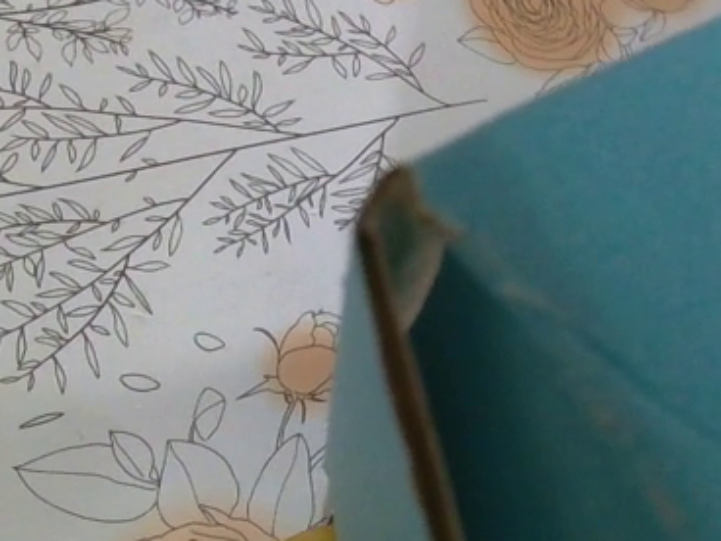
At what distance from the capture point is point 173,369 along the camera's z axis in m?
0.153

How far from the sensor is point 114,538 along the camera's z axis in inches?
5.50

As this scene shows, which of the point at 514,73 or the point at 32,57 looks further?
the point at 514,73

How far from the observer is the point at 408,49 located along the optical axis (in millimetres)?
193

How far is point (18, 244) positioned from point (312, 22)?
8.7cm

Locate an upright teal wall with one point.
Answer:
(676, 400)

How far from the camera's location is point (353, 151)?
17.9 centimetres

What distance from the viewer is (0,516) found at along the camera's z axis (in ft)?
0.449

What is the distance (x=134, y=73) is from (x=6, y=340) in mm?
66

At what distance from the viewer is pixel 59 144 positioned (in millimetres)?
164

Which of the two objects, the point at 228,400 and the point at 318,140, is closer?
the point at 228,400

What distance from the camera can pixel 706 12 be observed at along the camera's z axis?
22.0 centimetres

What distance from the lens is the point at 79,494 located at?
0.141 metres

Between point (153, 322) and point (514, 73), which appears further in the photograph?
point (514, 73)

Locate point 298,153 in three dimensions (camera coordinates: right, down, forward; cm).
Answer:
(-1.4, -2.7, 17.6)

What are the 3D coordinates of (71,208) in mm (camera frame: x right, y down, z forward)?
(-60, -13, 160)

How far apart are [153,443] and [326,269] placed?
51 millimetres
